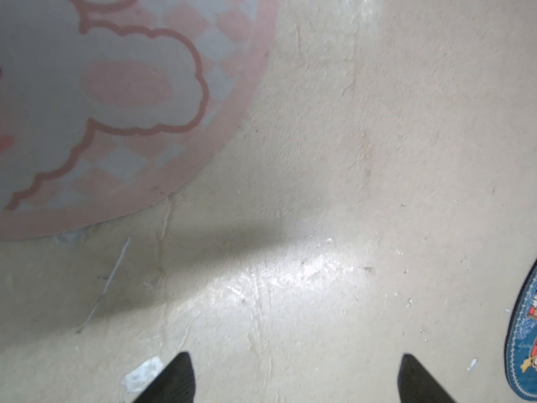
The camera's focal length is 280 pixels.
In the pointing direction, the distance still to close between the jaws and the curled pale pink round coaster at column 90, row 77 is 0.036 metres.
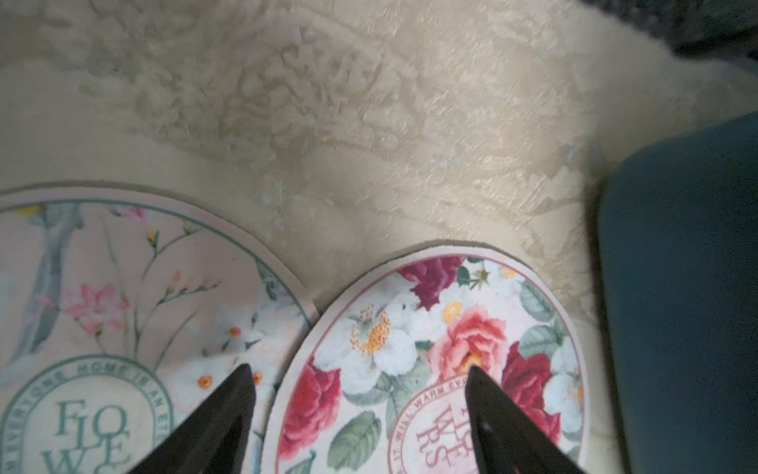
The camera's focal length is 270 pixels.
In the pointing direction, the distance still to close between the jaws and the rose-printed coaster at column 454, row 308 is 0.038 metres.
